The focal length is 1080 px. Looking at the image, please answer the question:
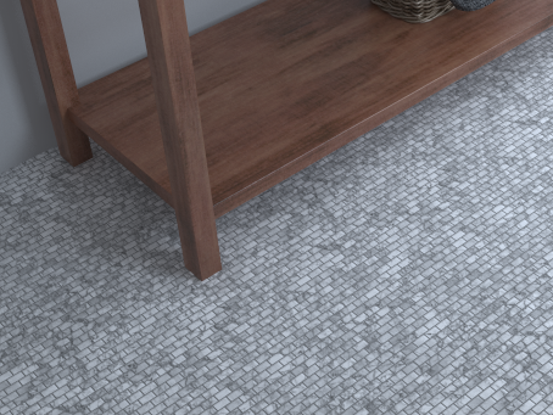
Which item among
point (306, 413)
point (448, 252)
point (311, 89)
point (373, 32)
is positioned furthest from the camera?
point (373, 32)

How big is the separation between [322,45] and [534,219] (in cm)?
66

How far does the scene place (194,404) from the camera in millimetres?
2016

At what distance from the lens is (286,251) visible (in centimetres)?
230

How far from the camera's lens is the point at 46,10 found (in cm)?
229

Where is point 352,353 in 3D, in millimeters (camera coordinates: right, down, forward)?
(148, 283, 2080)

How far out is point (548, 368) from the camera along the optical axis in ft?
6.62

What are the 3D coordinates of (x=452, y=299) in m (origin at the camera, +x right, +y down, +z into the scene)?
(0.36, 0.19, 2.16)

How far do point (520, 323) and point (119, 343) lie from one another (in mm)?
791

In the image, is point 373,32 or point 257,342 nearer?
point 257,342

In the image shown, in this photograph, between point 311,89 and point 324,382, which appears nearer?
point 324,382

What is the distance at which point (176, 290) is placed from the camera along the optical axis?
7.34 ft

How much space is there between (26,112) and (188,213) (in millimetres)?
601

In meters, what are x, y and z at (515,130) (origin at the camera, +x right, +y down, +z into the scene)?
(0.57, -0.18, 2.56)

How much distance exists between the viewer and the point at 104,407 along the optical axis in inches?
79.8

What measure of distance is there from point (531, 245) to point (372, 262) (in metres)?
0.34

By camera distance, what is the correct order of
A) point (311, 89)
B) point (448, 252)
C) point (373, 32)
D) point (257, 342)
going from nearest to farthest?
point (257, 342) → point (448, 252) → point (311, 89) → point (373, 32)

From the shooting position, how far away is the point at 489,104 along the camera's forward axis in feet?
8.66

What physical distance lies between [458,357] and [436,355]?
0.04 metres

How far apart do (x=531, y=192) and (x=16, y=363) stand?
1.15 m

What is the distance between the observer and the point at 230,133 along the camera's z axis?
235cm

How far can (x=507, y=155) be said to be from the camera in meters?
2.49
